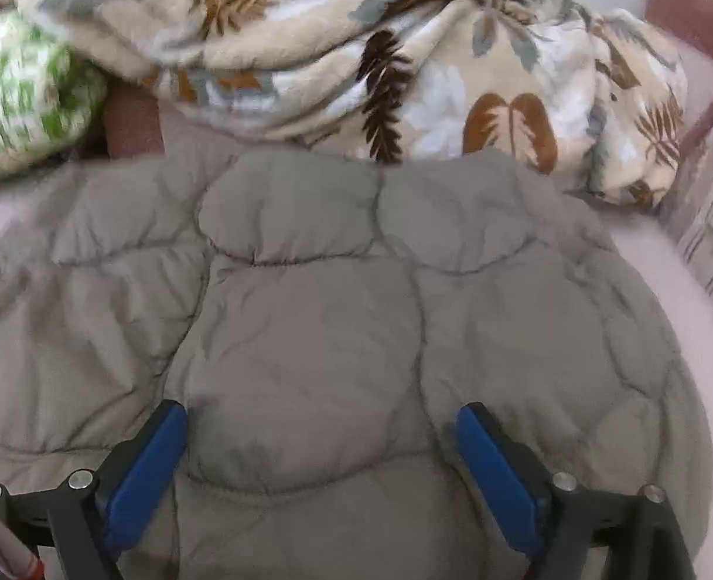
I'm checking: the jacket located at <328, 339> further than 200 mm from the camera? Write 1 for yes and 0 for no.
0
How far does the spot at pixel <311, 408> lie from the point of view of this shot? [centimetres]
10.7 cm
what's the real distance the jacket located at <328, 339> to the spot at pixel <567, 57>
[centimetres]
45.3 cm
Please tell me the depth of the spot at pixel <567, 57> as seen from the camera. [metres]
0.318 m
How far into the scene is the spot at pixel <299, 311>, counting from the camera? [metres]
0.132 m
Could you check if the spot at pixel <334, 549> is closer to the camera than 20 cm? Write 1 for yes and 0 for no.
1
